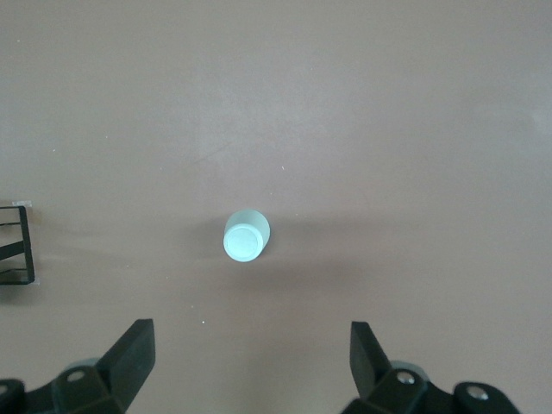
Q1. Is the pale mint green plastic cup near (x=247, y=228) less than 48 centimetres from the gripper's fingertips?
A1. yep

